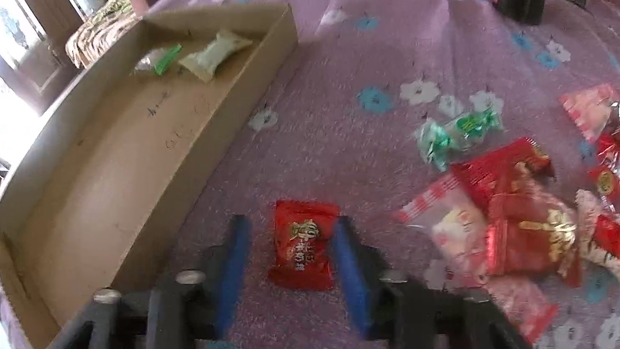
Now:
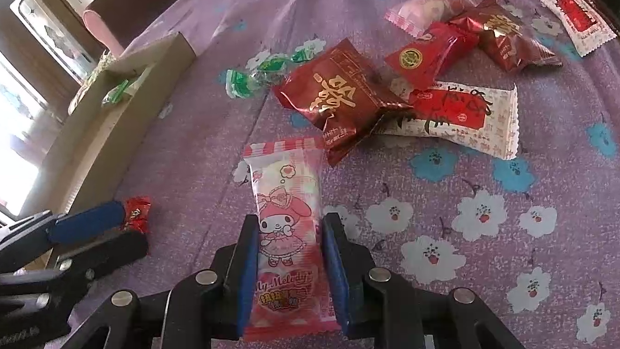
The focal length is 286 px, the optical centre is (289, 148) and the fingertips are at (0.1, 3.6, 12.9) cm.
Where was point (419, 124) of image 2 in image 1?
[601, 253]
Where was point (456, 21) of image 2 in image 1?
[617, 137]
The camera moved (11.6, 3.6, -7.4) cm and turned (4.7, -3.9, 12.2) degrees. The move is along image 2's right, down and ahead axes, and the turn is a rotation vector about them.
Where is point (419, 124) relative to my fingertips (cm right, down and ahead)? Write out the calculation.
In image 1: (601, 253)
Lens distortion: too large to triangulate
Depth by eye: about 12.9 cm
Right of the camera: about 6.4 cm
Down from the camera: about -1.2 cm
From the fingertips = (right, down, depth) - fingertips = (6.4, -1.2, 12.9) - (0.1, 3.6, 12.9) = (6.3, -4.8, 0.0) cm
Would the fingertips close on that exact spot? no
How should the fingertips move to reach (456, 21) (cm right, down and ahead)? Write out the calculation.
In image 1: (617, 137)
Lens distortion: too large to triangulate
Depth by eye: about 15.4 cm
Right of the camera: about 11.3 cm
Down from the camera: about -8.6 cm
From the fingertips = (right, down, depth) - fingertips = (11.3, -8.6, 15.4) - (0.1, 3.6, 12.9) = (11.2, -12.2, 2.5) cm
Would the fingertips close on that exact spot? no
